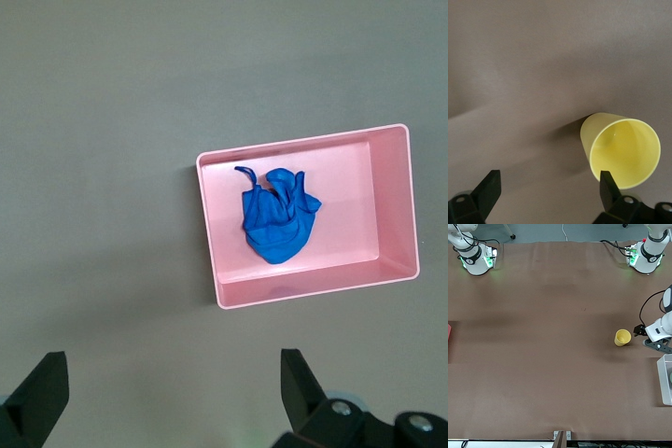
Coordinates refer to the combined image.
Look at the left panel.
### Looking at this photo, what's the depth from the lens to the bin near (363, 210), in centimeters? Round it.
67 centimeters

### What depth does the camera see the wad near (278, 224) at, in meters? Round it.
0.63 meters

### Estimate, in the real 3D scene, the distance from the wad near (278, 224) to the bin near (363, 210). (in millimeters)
162 millimeters

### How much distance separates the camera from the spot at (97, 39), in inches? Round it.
23 inches

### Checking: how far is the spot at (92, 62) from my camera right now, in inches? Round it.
23 inches

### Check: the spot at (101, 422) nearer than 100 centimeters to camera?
yes

